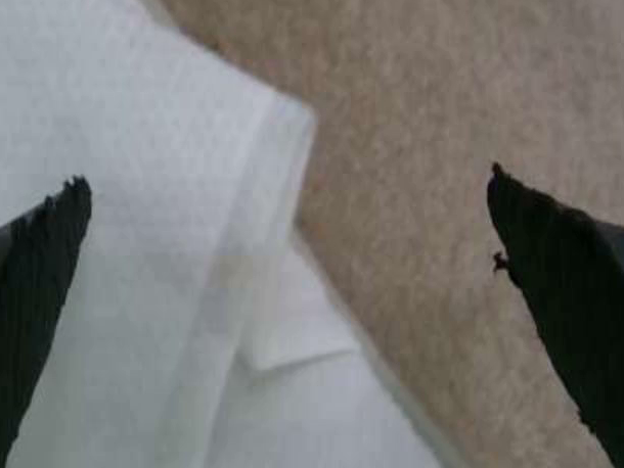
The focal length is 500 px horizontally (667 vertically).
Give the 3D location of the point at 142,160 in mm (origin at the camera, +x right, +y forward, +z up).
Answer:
(-42, 120, 14)

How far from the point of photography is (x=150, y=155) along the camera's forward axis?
120mm

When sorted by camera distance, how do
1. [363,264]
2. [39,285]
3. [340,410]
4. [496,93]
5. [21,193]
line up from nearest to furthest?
[39,285] → [21,193] → [340,410] → [363,264] → [496,93]

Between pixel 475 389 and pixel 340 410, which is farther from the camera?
pixel 475 389

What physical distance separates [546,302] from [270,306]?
7.1cm

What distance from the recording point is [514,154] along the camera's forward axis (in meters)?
0.255

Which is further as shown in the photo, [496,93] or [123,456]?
[496,93]

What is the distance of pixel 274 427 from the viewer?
136 millimetres

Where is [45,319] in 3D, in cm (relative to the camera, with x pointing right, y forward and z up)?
(-5.3, 9.5, -1.3)

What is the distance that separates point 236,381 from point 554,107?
0.756ft

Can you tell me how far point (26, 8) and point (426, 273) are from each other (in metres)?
0.157

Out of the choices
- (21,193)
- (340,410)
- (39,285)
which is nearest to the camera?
(39,285)

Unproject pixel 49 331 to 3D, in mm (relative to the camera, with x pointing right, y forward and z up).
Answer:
(-54, 98, -15)

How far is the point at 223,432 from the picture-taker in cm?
12.8

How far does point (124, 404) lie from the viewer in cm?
11.7

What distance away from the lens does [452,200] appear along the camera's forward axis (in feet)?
0.741

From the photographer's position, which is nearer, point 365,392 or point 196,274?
point 196,274

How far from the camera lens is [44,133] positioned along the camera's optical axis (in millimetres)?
116

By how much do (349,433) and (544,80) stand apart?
0.704ft

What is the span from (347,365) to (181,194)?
0.212 feet

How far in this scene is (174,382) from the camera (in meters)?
0.119

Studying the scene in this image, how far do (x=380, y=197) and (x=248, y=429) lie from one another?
0.331 ft

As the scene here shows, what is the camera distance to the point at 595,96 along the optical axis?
1.008ft
